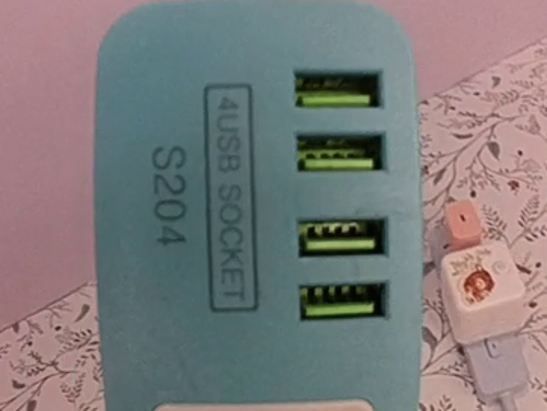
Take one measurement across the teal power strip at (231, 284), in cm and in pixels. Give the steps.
Real size ~ 4.8 cm
Opposite edges: (98, 284), (420, 284)
Apparent size = 420 - 98 = 322 px
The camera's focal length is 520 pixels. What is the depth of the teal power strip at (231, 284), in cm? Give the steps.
Distance = focal length * real size / apparent size = 520 * 4.8 / 322 = 7.8 cm
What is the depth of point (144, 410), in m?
0.072
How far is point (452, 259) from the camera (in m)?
0.382
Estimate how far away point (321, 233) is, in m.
0.076
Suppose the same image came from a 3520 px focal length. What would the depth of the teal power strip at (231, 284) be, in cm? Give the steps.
Distance = focal length * real size / apparent size = 3520 * 4.8 / 322 = 52.5 cm
